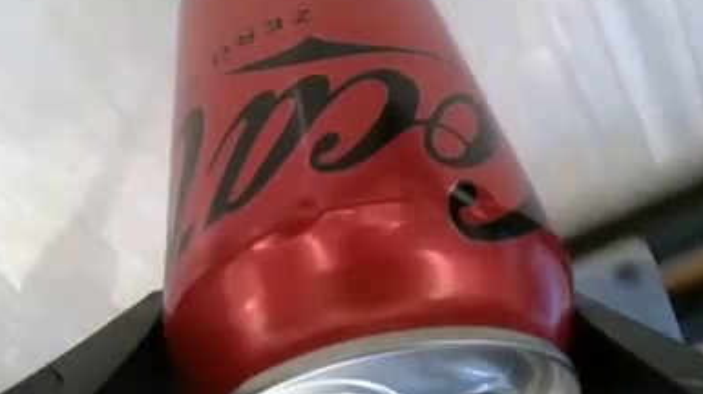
How far off are the gripper fingertips from the red cola can located at (358, 256)?
3.9 cm
